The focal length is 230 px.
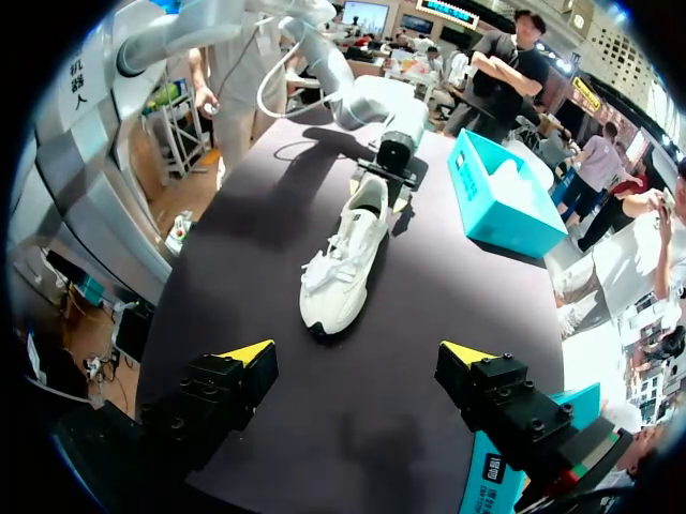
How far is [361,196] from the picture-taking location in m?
0.417

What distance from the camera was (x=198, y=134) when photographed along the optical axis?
149.3cm

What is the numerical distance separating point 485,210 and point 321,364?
18.10 inches

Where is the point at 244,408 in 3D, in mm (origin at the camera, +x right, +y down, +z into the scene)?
(-47, 61, 72)

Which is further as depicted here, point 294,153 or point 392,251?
point 294,153

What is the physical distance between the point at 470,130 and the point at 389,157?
111.8cm

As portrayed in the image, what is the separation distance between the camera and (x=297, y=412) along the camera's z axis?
282mm

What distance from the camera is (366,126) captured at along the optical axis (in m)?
0.746

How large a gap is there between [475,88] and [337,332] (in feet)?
4.910

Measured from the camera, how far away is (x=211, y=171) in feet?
5.017

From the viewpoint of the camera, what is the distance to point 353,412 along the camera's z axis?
0.971 feet

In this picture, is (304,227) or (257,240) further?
(304,227)

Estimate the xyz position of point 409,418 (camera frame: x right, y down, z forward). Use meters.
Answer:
(0.085, 0.254, 0.299)

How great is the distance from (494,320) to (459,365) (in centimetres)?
41.6

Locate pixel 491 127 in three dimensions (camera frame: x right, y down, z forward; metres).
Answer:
(0.814, -0.826, 1.014)

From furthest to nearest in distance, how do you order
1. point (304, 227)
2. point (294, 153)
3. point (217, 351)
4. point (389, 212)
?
point (294, 153) → point (389, 212) → point (304, 227) → point (217, 351)

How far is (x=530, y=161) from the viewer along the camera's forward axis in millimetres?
999

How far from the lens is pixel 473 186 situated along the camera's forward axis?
1.666ft

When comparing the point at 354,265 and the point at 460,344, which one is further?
the point at 460,344

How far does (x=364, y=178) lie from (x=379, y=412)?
17.52 inches

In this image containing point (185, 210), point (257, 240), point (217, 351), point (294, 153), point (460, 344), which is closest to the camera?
point (217, 351)

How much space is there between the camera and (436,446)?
0.274 m

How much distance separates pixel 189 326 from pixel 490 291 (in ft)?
2.044
